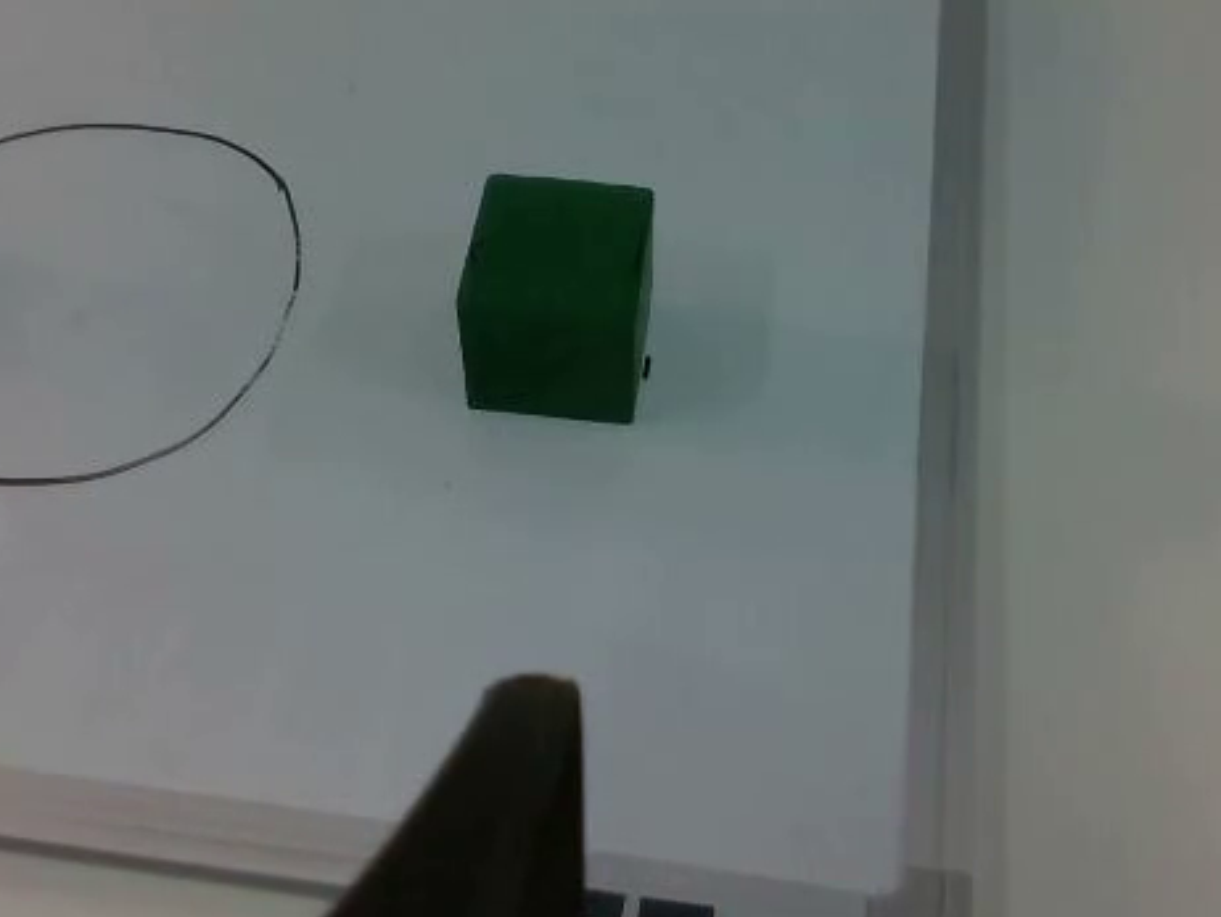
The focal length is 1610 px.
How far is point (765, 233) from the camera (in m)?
0.517
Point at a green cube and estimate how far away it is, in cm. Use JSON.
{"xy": [556, 299], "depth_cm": 43.1}
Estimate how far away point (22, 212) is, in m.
0.522
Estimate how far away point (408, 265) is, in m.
0.507
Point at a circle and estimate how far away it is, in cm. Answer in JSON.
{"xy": [64, 299], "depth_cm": 49.7}
